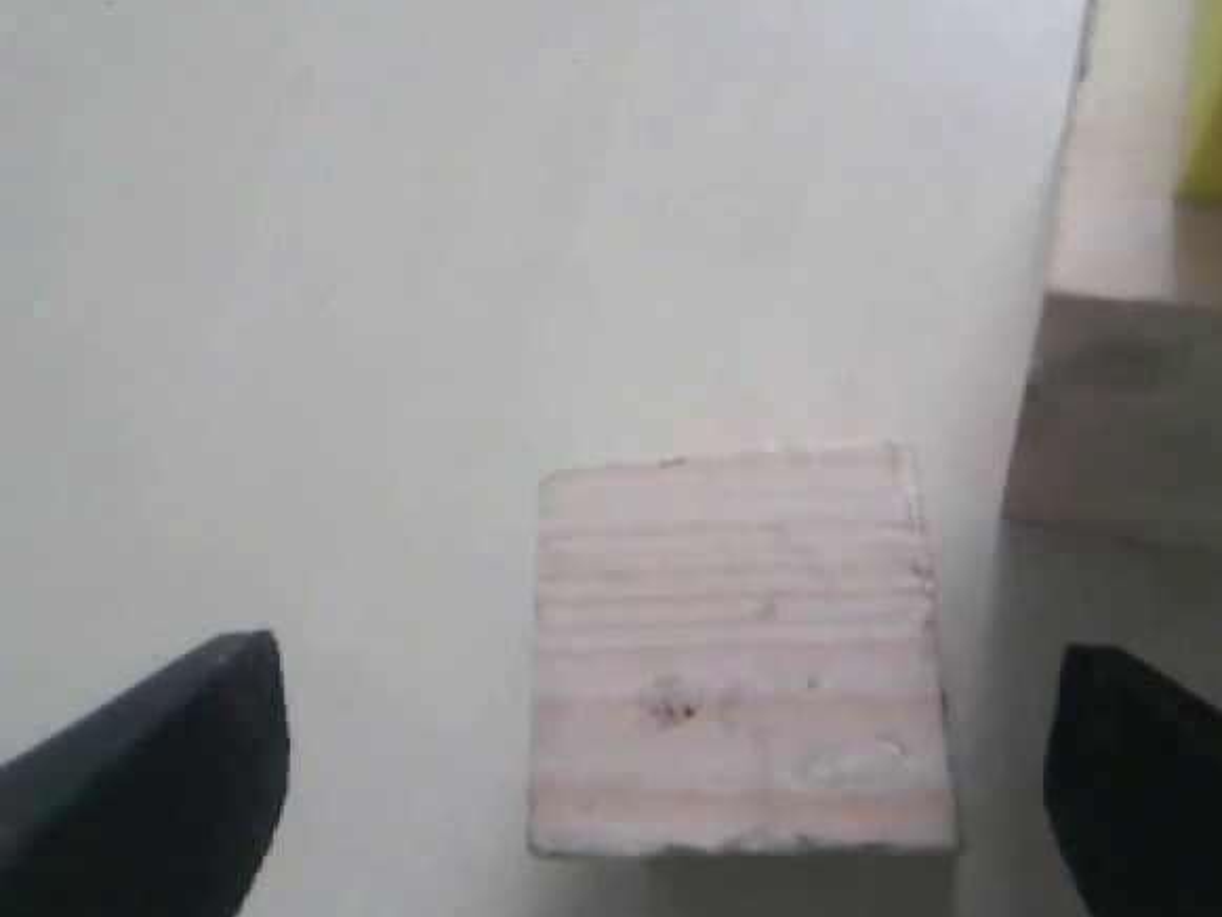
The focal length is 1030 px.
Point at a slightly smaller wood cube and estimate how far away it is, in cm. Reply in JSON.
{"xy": [737, 669], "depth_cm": 12.3}
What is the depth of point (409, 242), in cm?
22.1
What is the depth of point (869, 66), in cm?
21.0
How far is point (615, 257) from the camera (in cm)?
20.8
